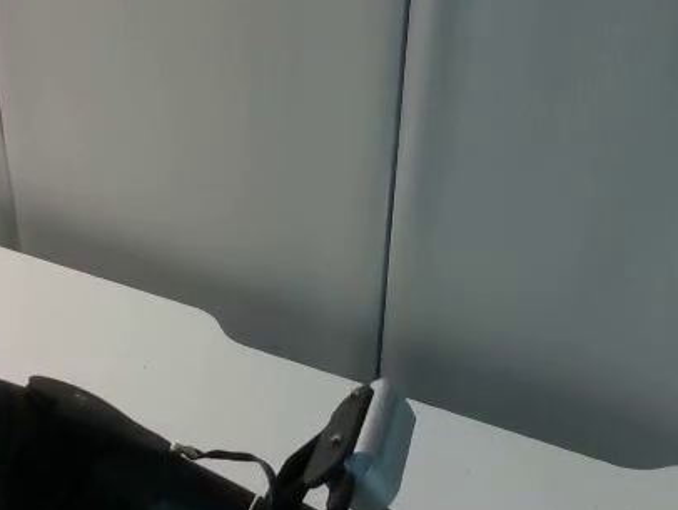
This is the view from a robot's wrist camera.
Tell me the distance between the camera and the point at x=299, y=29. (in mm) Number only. 766
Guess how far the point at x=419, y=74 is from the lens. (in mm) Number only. 735
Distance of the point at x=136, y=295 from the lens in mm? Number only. 901
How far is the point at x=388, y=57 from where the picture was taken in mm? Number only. 741
